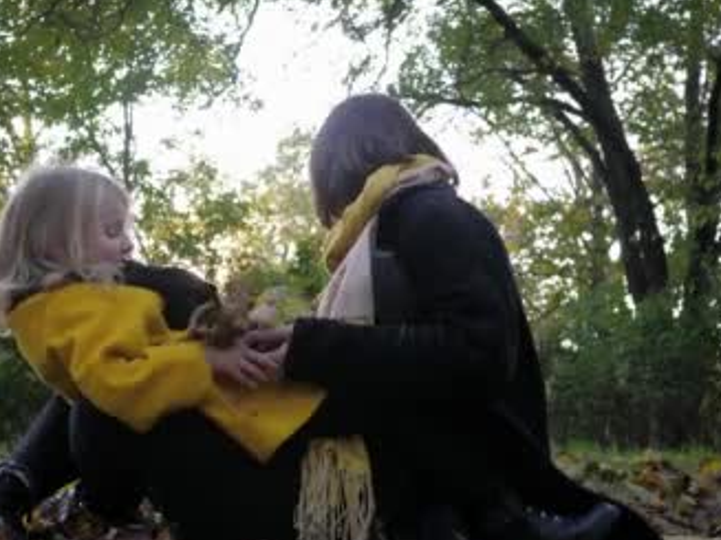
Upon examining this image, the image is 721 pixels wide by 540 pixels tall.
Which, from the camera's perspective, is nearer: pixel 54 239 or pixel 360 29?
pixel 54 239

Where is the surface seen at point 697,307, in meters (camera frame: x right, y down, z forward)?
(4.30, 0.48, 15.83)

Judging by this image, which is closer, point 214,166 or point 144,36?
point 144,36

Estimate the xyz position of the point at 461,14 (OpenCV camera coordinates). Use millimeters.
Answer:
(1311, -3328, 15916)

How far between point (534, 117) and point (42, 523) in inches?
682

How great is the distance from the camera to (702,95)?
20.4 metres

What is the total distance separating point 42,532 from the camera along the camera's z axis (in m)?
3.36

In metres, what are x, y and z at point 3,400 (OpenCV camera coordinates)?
(-4.29, 1.56, 14.27)

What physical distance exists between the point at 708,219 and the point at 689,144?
2.13 m

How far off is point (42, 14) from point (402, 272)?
24.6 feet

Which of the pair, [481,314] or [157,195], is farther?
[157,195]

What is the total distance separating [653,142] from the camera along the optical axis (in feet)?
66.8

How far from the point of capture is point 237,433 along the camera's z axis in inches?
117

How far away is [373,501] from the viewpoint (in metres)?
2.98

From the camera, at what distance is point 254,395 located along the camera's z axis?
3.02 meters

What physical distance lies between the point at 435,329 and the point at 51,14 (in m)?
7.72

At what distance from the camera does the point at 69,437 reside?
3349 mm

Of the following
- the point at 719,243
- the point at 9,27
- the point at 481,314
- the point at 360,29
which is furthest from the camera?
the point at 719,243

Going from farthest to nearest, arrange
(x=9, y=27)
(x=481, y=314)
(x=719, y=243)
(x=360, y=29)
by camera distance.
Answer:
1. (x=719, y=243)
2. (x=360, y=29)
3. (x=9, y=27)
4. (x=481, y=314)

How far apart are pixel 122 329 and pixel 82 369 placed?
0.13 metres

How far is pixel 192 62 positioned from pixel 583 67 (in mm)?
8695

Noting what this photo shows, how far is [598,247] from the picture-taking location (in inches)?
984

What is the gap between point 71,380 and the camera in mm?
3035
